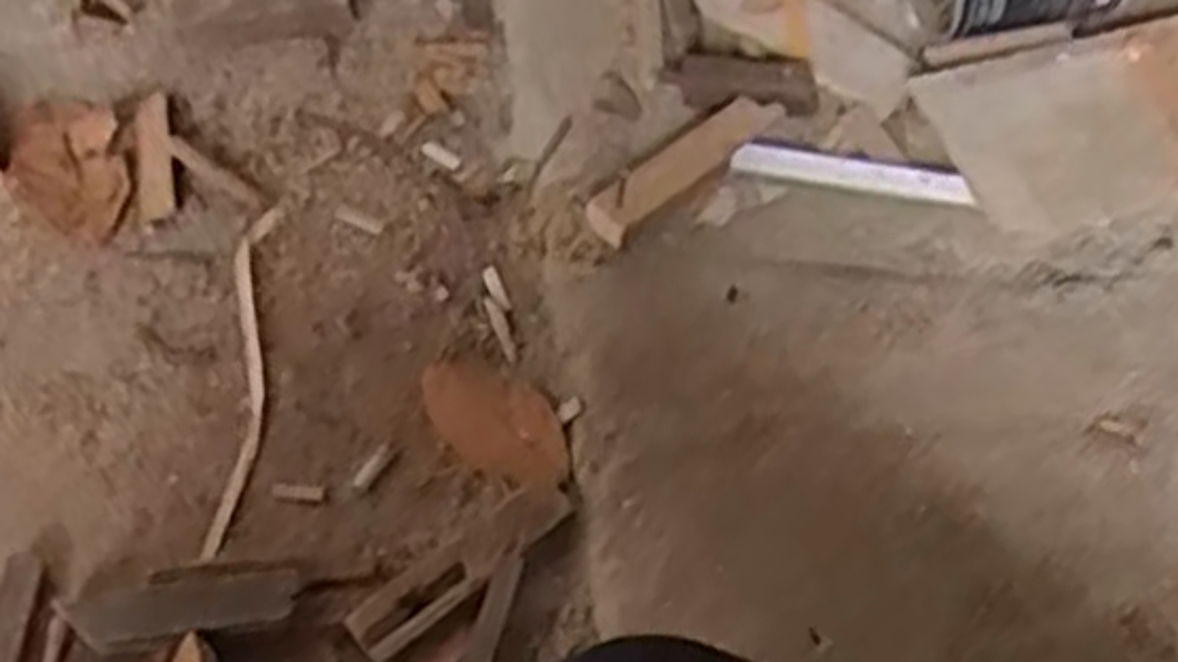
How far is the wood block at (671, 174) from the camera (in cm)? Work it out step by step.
Opposite edges: (599, 240), (776, 105)
Physical span ≈ 13.4 cm
Span in pixels = √((776 - 599)² + (240 - 105)²) = 223 px
Focal length ≈ 1370 px
Depth = focal length · physical span / span in pixels = 1370 · 13.4 / 223 = 82.3 cm
